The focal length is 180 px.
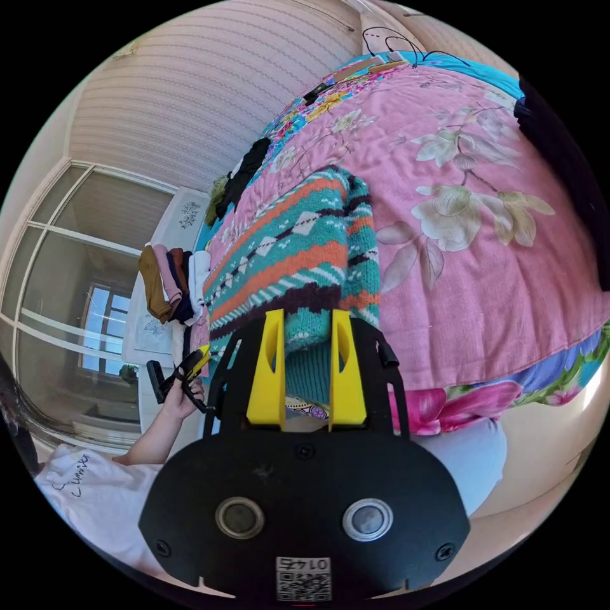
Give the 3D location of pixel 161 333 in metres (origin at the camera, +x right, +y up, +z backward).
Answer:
(-1.244, -0.181, -1.219)

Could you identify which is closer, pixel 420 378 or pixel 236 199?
pixel 420 378

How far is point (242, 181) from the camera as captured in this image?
2.765ft

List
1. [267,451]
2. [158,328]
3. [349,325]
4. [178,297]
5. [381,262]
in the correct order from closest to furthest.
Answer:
[267,451] < [349,325] < [381,262] < [178,297] < [158,328]

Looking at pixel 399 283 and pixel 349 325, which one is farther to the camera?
pixel 399 283

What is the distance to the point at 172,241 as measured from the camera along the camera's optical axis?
1410mm

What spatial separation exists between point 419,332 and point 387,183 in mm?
212

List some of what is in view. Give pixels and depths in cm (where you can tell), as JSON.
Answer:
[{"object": "sweater", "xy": [298, 254]}, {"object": "black garment", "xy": [244, 171], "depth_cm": 84.9}]

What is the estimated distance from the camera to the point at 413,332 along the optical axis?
0.549ft

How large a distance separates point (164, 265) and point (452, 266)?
1020 millimetres

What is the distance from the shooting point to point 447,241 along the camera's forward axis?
0.482ft

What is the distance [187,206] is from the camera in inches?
60.81

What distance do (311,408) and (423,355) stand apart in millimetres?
235

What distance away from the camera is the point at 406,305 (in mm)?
173

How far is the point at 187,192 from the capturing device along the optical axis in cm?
155.0

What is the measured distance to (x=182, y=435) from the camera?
125.8 centimetres

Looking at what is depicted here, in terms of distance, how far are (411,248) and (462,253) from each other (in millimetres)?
58

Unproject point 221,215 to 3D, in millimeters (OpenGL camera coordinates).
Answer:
(-594, 677, -1053)
